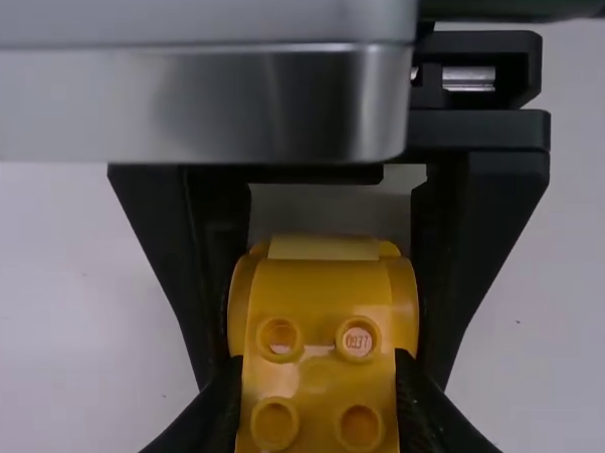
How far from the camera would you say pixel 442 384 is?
103mm

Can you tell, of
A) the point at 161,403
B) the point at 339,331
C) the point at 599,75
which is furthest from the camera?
the point at 599,75

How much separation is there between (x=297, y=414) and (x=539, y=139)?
0.247 ft

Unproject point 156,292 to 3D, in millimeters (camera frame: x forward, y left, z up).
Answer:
(150, 55, -25)

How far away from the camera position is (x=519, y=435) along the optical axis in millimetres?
121

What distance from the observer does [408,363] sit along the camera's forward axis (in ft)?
0.269

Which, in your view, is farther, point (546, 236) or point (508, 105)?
point (546, 236)

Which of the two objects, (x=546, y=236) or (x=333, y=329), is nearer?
(x=333, y=329)

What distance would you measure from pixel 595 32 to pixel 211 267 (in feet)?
0.723

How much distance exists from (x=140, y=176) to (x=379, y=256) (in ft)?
0.194

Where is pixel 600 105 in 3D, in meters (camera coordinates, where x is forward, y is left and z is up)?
(0.173, -0.136, 0.055)

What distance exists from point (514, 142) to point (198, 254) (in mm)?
77

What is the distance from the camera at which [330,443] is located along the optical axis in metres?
0.076

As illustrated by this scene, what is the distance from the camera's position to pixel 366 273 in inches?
3.51

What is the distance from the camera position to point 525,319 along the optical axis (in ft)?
0.446

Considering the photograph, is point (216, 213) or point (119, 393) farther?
point (119, 393)

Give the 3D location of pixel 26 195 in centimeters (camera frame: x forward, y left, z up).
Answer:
(17.2, 11.9, 1.3)

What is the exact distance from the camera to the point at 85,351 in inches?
5.59

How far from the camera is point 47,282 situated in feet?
0.505

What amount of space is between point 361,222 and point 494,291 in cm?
5.6

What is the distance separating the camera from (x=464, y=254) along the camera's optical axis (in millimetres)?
89

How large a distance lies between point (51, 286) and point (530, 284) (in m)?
0.181

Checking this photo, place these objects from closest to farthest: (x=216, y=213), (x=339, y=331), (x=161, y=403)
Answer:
1. (x=339, y=331)
2. (x=216, y=213)
3. (x=161, y=403)
